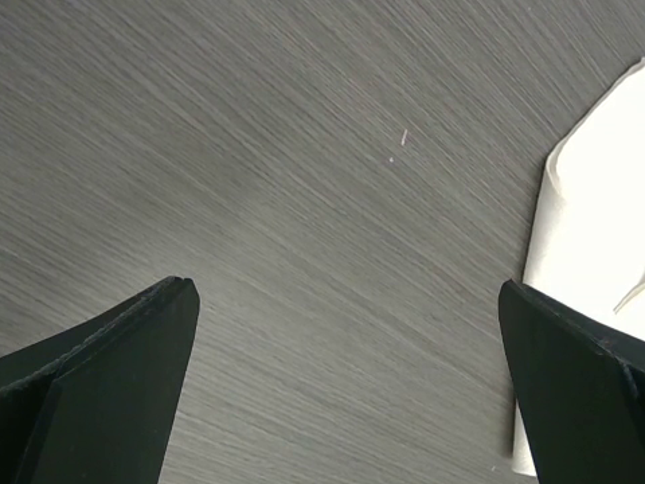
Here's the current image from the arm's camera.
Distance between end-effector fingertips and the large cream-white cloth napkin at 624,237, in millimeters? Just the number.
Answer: 397
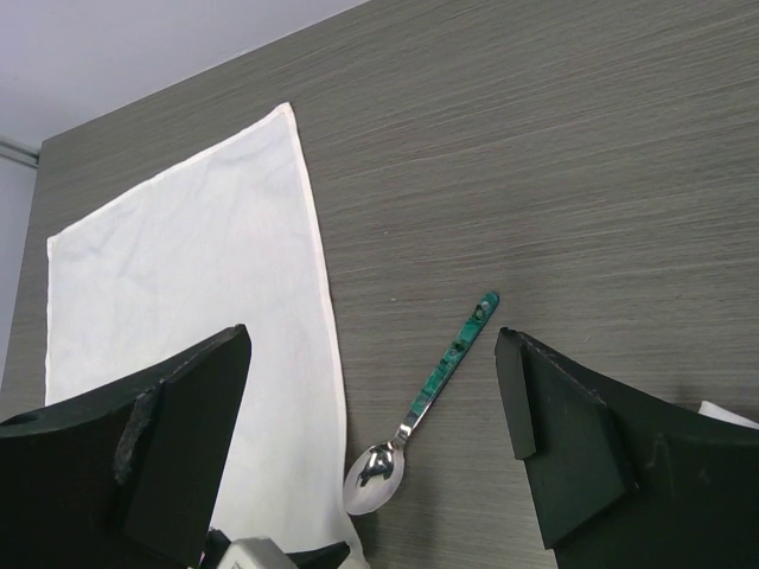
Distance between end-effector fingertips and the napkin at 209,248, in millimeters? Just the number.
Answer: 443
